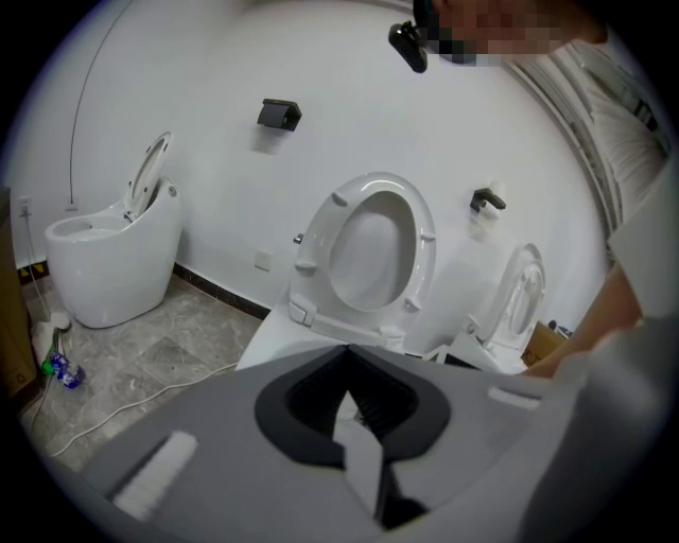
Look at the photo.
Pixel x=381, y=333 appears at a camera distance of 389 millimeters.
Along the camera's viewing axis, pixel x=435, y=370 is 61 millimeters out.
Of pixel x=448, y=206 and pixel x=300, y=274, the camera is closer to pixel x=300, y=274.
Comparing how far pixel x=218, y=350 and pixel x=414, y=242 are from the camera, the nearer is pixel x=414, y=242.
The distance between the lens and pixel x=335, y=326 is 371 millimeters.
